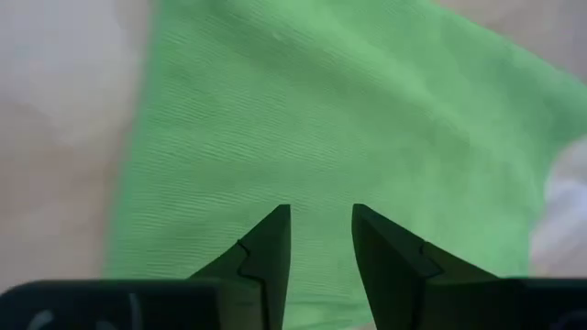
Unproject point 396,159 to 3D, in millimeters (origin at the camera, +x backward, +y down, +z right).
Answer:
(-183, -5, 62)

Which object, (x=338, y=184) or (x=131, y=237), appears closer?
(x=131, y=237)

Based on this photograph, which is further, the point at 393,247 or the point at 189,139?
the point at 189,139

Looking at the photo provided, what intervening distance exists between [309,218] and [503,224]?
173 millimetres

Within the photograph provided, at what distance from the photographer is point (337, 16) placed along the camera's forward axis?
0.154m

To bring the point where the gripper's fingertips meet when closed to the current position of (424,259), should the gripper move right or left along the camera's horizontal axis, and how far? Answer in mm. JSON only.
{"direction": "right", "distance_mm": 18}

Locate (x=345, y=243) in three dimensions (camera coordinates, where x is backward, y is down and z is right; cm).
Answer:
(-17.6, 4.5, 2.9)

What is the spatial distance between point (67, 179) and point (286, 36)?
115mm

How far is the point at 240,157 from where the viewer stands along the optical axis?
14.5 cm

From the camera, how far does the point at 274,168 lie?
153 mm

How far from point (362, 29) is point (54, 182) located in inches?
6.38

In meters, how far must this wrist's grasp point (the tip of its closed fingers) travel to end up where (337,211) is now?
0.063

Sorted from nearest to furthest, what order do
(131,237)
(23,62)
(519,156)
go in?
(23,62), (131,237), (519,156)

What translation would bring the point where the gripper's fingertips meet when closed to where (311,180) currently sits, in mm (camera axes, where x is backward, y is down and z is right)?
(-52, -12, -2)

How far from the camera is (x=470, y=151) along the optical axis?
0.207 metres

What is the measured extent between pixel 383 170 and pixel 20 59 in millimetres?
176

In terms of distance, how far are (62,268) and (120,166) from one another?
0.048m

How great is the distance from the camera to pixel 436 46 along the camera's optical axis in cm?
18.3

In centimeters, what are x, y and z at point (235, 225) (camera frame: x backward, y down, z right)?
(-14.9, 2.9, -3.0)

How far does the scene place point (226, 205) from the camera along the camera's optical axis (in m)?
0.145

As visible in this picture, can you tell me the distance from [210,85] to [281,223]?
0.079 meters

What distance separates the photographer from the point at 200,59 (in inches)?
5.19

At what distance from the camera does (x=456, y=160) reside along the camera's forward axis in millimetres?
203

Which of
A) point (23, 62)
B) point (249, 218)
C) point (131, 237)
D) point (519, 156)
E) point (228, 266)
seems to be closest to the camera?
point (228, 266)

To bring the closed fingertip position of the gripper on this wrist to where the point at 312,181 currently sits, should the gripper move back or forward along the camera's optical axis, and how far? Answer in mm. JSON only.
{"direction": "forward", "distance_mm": 53}

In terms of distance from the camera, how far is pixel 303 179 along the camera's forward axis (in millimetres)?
160

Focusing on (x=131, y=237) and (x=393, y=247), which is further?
(x=131, y=237)
